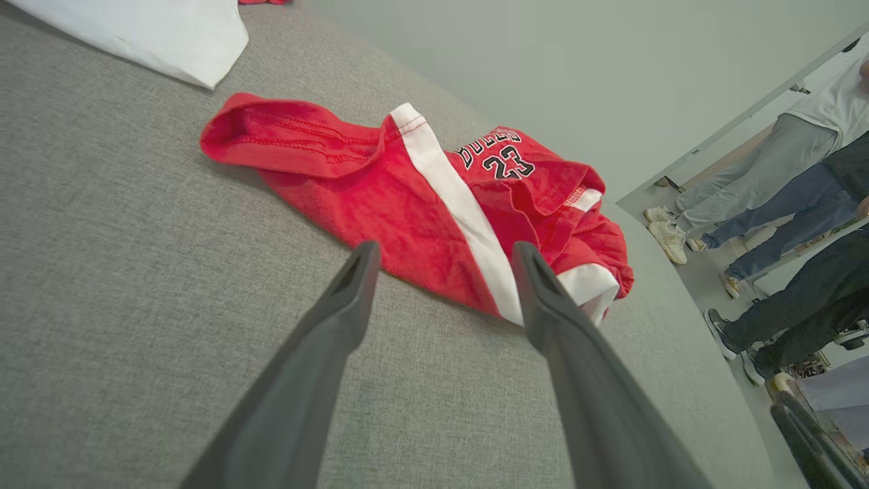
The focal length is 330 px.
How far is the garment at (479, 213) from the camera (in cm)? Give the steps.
Physical span ≈ 27.3 cm
Opposite edges: (221, 110), (633, 275)
Span in the image = √((633 - 221)² + (275 - 110)²) = 444 px
Distance from the camera = focal length · physical span / span in the image = 330 · 27.3 / 444 = 20.3 cm
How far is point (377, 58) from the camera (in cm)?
34.4
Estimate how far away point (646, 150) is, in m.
0.800
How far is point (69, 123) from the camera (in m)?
0.133
